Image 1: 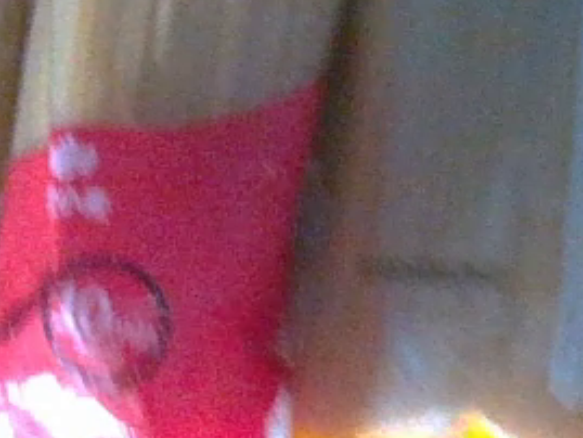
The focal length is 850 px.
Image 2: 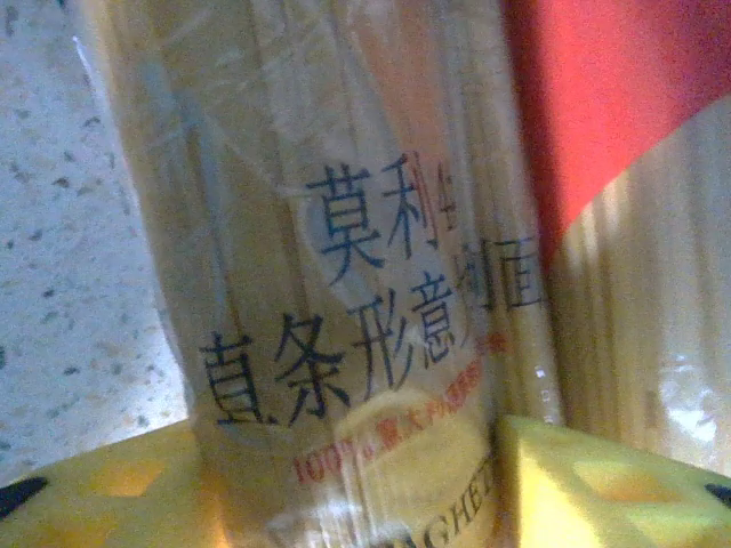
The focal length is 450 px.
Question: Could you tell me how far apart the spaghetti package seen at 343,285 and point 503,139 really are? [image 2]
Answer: 49 mm

